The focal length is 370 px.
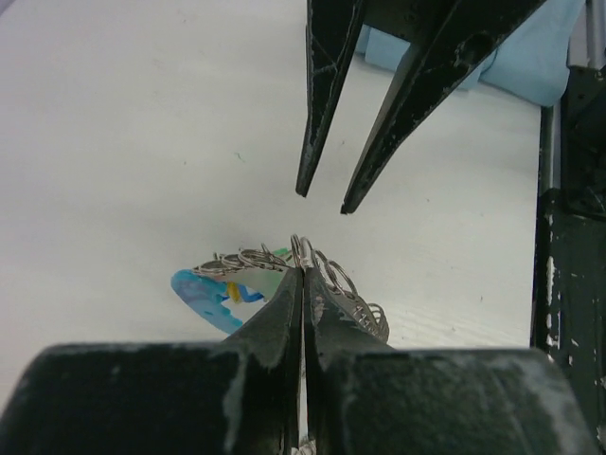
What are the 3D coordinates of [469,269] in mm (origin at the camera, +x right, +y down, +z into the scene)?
(149, 40, 342)

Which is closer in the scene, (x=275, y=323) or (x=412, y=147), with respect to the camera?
(x=275, y=323)

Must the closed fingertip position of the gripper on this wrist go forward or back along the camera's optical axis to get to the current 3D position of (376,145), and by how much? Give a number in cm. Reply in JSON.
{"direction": "back", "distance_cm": 1.9}

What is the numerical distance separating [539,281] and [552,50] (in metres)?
0.265

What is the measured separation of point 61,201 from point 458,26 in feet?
1.319

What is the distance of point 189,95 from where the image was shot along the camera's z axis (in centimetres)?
42.9

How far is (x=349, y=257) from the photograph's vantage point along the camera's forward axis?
0.347 m

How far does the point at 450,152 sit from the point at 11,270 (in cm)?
45.0

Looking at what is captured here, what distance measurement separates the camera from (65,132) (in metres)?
0.408

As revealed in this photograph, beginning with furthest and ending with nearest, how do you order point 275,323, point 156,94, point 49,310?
point 156,94 > point 49,310 > point 275,323

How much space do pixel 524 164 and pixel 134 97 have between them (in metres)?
0.442

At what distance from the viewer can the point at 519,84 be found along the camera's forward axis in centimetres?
40.8

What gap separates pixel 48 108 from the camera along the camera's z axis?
42.2 cm

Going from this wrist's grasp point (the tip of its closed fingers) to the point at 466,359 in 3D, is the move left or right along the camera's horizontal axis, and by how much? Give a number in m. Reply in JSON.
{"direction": "right", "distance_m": 0.016}

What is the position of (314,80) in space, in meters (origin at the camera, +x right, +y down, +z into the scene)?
(0.002, -0.048, 0.121)

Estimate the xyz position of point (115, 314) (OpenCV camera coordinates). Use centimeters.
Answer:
(-17.2, 7.8, 32.6)

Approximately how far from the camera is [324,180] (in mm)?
381

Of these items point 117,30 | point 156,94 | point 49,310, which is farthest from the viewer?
point 117,30

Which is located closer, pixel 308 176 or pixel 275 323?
pixel 275 323

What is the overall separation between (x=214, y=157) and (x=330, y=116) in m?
0.287

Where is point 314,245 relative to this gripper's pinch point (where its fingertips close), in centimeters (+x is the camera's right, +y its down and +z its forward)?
(0.8, -0.1, 20.2)

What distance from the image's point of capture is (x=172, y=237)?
1.168ft

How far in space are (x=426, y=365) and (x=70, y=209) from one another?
421mm

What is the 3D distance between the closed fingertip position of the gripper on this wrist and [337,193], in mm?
234

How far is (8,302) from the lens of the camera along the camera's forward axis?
1.083 feet

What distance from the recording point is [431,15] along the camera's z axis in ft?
0.335

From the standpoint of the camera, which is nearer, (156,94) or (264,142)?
(264,142)
